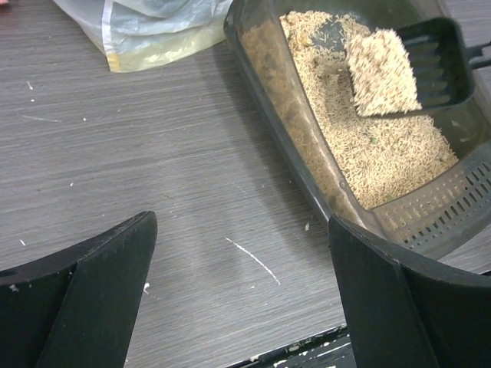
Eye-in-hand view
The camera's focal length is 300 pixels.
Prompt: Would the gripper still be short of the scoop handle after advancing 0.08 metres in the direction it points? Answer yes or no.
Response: Yes

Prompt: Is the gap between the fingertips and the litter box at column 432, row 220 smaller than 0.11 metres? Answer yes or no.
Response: No

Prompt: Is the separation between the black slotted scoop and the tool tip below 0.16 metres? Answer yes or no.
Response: No

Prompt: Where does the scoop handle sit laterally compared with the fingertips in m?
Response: Right by 0.229 metres

